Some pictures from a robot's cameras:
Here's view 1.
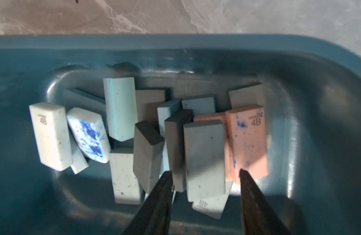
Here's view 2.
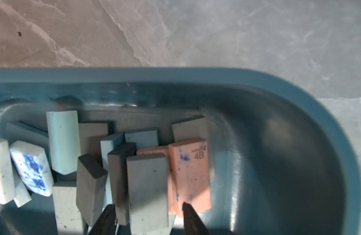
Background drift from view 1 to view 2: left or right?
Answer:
left
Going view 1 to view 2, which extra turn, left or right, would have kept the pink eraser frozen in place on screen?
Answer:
left
